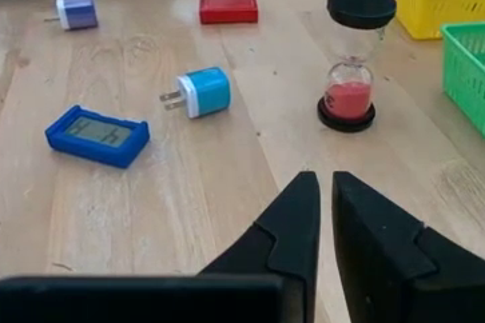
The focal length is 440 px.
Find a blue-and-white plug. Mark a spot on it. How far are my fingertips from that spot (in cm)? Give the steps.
Where the fingertips would meet: at (322, 189), depth: about 10.9 cm
Blue-and-white plug: at (203, 94), depth: about 32.8 cm
Ahead = object depth - fingertip depth = 32.8 - 10.9 = 21.9 cm
Right of the fingertips: about -6.9 cm
Down from the fingertips: about -3.4 cm
Straight-line distance = sqrt(ahead^2 + right^2 + down^2) = sqrt(21.9^2 + (-6.9)^2 + (-3.4)^2) = 23.2 cm
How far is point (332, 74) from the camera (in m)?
0.324
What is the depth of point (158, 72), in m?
0.389
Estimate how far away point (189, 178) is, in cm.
29.3
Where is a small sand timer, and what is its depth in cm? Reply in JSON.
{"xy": [361, 6], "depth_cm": 28.6}
